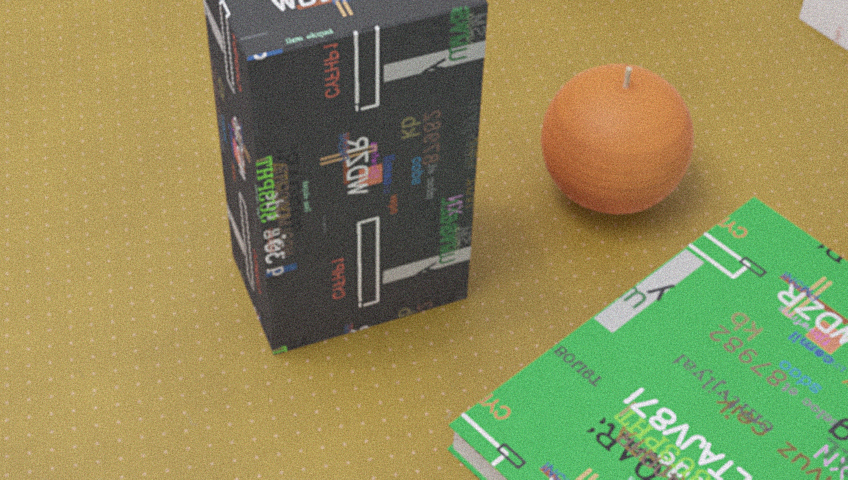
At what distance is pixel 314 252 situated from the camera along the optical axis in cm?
55.2

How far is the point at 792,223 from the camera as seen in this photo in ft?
2.04

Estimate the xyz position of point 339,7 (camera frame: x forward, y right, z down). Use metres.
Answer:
(0.489, -0.029, -0.080)

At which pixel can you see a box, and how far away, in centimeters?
(347, 156), 52.1 centimeters

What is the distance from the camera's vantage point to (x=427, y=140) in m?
0.53

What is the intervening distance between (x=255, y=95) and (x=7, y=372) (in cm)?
18.1

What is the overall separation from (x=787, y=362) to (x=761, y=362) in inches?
0.41

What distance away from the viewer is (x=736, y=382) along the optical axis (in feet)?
1.85

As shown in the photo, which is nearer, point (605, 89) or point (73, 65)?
point (605, 89)

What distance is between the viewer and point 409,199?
551mm

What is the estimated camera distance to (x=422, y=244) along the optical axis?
1.882 ft

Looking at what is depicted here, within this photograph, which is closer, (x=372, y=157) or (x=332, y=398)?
(x=372, y=157)

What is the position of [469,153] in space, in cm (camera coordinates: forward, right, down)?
(54.5, 1.7, -3.3)

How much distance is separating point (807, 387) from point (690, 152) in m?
0.12

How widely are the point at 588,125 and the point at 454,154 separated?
8.9 cm

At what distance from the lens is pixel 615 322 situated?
1.914 feet

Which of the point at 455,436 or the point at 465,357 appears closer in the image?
the point at 455,436

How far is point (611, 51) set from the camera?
2.378 ft
